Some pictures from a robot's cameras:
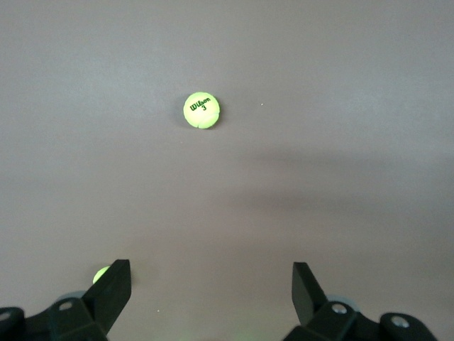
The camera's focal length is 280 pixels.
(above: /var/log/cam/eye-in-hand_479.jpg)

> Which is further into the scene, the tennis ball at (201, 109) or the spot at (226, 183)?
The spot at (226, 183).
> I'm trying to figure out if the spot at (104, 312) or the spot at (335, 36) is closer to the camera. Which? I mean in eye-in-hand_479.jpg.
The spot at (104, 312).
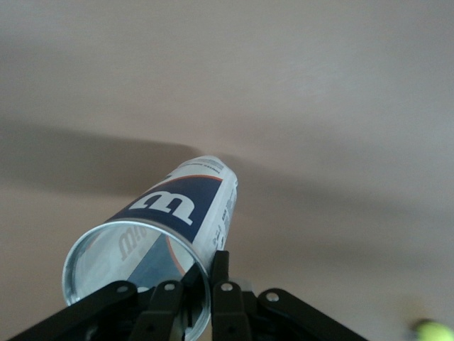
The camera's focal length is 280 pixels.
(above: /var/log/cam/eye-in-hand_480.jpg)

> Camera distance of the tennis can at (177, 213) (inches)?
Approximately 6.1 inches.
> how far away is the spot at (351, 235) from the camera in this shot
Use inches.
Approximately 18.4 inches.
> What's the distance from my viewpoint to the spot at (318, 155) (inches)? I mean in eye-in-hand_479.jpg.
Approximately 23.2 inches.
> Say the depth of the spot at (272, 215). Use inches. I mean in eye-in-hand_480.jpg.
Approximately 16.3 inches.
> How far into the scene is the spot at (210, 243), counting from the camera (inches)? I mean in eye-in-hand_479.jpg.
Approximately 24.4 inches.
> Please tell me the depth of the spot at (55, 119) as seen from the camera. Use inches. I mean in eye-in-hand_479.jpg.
Approximately 21.9 inches.
